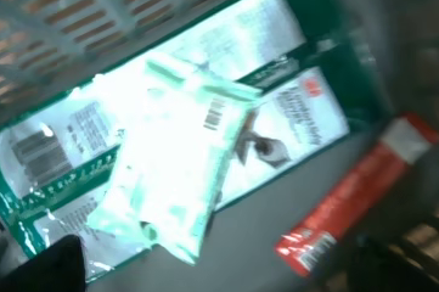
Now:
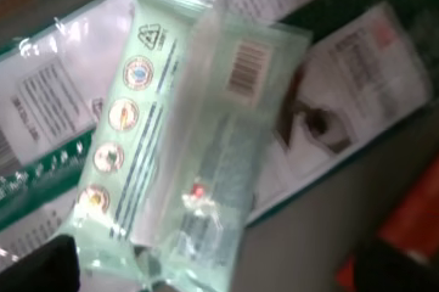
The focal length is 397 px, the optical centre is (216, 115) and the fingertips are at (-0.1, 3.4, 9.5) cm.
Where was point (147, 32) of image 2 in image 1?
[153, 89]
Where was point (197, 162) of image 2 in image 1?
[181, 173]
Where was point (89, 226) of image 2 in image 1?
[113, 209]
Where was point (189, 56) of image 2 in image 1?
[179, 104]
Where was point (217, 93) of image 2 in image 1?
[196, 129]
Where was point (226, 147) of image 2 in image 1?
[200, 164]
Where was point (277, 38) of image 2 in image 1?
[238, 92]
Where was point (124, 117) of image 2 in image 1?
[137, 142]
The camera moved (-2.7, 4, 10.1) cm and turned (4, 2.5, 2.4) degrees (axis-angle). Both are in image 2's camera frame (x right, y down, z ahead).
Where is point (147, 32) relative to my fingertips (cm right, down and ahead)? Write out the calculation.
Match in image 1: (153, 89)
Lens distortion: small
Corrected for the turn = (153, 89) rotated by (-4, -2.5, -2.4) degrees = (135, 120)
Shift in y = 120 - 32 = 88 px
Pixels from centre = 120 - 115 = 5 px
Depth = (focal length * move down - pixels from centre * move ahead) / shift = (397 * 4 - 5 * 10.1) / 88 = (1588 - 50.5) / 88 = 1537.5 / 88 = 17.5 cm
Right of the camera = (x - centre x) * depth / focal length = (147 - 216) * 17.5 / 397 = -3.0 cm
Down from the camera = (y - centre y) * depth / focal length = (32 - 115) * 17.5 / 397 = -3.7 cm
Offset = (right, down, depth) - fingertips = (-3.0, -3.7, 17.5) - (-0.1, 3.4, 9.5) = (-2.9, -7.1, 8.0) cm
Is that point where the fingertips would close? no
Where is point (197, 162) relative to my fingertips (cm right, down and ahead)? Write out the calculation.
Match in image 1: (181, 173)
Lens distortion: small
Corrected for the turn = (181, 173) rotated by (-4, -2.5, -2.4) degrees = (166, 204)
Shift in y = 204 - 162 = 42 px
Pixels from centre = 204 - 115 = 89 px
Depth = (focal length * move down - pixels from centre * move ahead) / shift = (397 * 4 - 89 * 10.1) / 42 = (1588 - 898.9) / 42 = 689.1 / 42 = 16.4 cm
Right of the camera = (x - centre x) * depth / focal length = (197 - 216) * 16.4 / 397 = -0.8 cm
Down from the camera = (y - centre y) * depth / focal length = (162 - 115) * 16.4 / 397 = 1.9 cm
Offset = (right, down, depth) - fingertips = (-0.8, 1.9, 16.4) - (-0.1, 3.4, 9.5) = (-0.7, -1.5, 6.9) cm
Is that point where the fingertips would close? no
